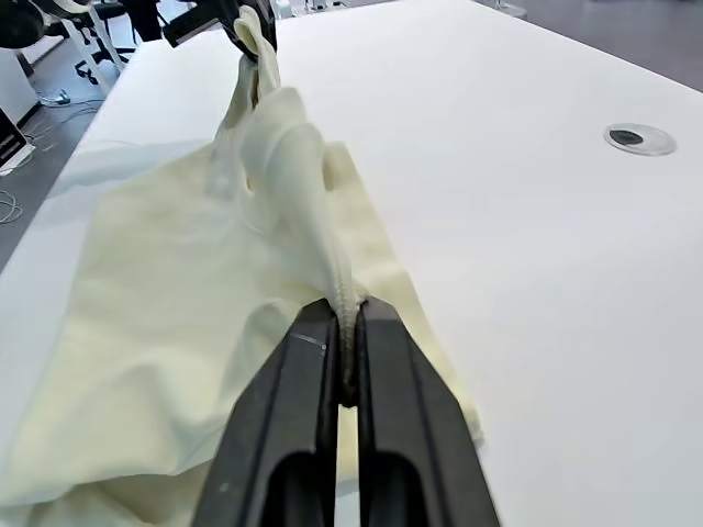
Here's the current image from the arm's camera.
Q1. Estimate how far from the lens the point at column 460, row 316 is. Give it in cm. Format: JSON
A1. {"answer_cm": 20.0}

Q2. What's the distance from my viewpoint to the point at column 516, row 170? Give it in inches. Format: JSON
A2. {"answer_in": 11.5}

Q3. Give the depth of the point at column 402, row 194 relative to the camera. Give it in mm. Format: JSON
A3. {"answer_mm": 284}

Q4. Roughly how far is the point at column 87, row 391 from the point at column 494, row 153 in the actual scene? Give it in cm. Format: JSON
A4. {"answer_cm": 35.2}

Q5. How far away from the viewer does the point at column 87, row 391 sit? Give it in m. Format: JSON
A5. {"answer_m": 0.163}

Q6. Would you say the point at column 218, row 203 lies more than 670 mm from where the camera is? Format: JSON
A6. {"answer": false}

